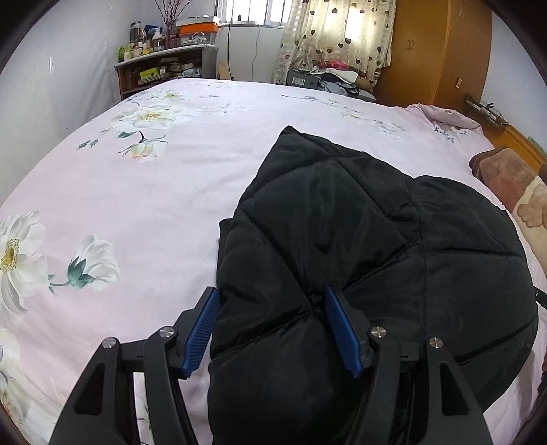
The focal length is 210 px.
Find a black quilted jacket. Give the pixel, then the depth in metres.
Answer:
(369, 246), 0.119 metres

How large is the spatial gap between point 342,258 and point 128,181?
0.862 feet

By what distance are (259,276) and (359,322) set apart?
56 mm

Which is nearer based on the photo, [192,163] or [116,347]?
[116,347]

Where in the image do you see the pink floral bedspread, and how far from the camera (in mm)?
(144, 192), 216 mm

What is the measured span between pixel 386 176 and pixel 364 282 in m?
0.097

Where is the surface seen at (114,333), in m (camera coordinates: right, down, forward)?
(-0.122, 0.077, 0.117)

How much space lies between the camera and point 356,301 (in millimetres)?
111

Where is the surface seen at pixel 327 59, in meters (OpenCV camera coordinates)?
(0.477, -1.479, 1.262)

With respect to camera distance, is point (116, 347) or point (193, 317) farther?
point (193, 317)

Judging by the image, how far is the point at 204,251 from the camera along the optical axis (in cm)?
18.5

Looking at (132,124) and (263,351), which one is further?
(132,124)

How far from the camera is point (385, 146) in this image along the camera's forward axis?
1.448ft

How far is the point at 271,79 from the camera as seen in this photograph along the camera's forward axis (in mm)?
1450

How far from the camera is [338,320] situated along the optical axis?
0.087m

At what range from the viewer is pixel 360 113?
2.124 ft

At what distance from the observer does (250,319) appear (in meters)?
0.102

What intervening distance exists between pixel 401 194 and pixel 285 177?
9.6cm

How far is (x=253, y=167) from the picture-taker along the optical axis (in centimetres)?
28.3
